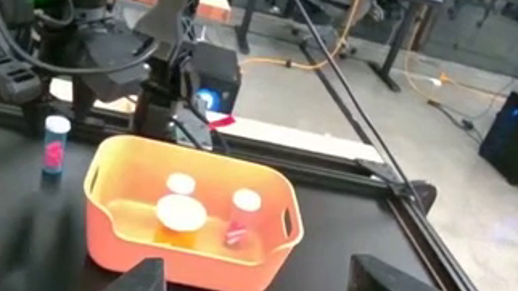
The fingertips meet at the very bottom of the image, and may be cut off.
**In the left-right direction, how far is the orange bin at 190,237 from the fingers?**
Left: 3.8 centimetres.

**Along the direction of approach, how far does the orange bin at 190,237 lie ahead of the tips?**
33.9 centimetres.

